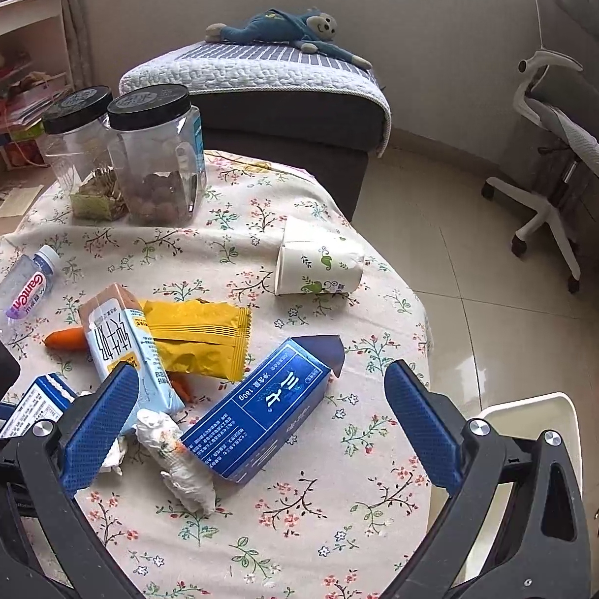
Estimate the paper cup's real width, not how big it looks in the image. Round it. 8 centimeters
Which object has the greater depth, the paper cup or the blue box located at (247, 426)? The paper cup
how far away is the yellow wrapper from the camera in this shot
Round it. 23 centimeters
